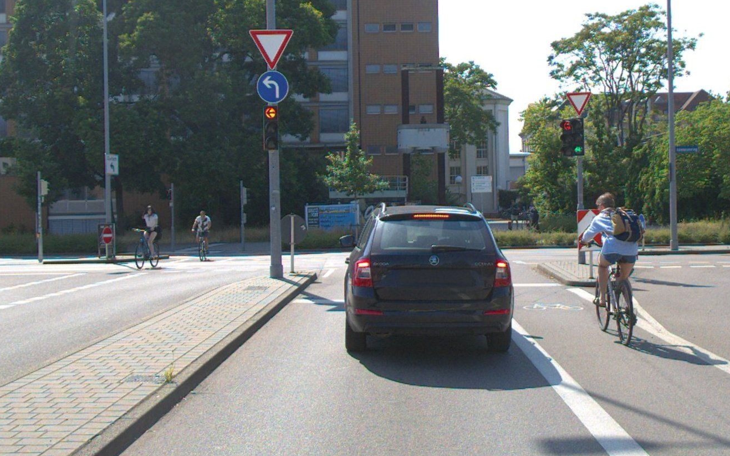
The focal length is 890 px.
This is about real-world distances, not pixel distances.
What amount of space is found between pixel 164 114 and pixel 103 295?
40437 mm

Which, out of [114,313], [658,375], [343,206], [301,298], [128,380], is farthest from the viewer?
[343,206]

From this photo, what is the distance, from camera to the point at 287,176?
2244 inches

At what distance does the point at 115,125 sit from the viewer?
2078 inches

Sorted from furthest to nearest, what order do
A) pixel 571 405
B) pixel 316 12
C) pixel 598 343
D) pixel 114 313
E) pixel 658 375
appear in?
pixel 316 12
pixel 114 313
pixel 598 343
pixel 658 375
pixel 571 405

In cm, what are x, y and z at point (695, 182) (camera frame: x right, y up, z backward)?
(1920, 249, -5094)

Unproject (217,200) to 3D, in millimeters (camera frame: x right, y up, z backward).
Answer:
(-9865, 1790, -60803)

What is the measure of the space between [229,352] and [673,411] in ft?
14.2

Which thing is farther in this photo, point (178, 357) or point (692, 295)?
point (692, 295)

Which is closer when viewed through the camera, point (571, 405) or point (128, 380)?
point (571, 405)

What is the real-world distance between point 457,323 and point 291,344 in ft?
7.27

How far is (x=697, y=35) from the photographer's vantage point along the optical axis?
69.5 metres

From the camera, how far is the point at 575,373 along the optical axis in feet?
26.5

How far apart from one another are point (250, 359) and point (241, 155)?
48352 mm

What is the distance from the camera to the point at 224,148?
55.7 meters

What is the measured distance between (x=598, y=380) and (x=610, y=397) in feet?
2.37

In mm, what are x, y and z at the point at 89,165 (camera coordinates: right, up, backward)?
(-16736, 3659, -55598)

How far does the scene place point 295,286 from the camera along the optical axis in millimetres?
15403

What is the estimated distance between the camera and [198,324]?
34.4 feet

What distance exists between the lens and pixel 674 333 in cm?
1050

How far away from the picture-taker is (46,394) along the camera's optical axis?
6.72m

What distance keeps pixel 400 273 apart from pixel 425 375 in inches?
36.8

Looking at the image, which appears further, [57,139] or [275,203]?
[275,203]
